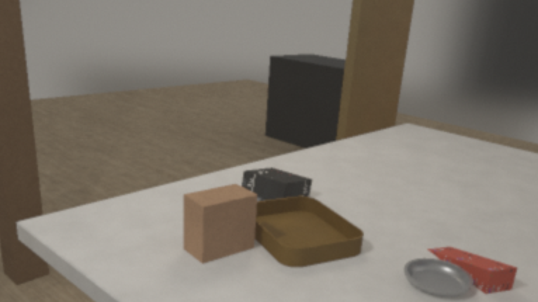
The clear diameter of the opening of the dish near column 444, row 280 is 7.6cm.
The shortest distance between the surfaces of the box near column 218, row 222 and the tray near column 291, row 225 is 1.3cm.
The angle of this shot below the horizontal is 16 degrees.
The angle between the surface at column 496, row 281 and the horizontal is 89 degrees.
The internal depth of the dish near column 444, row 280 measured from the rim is 1.2cm.
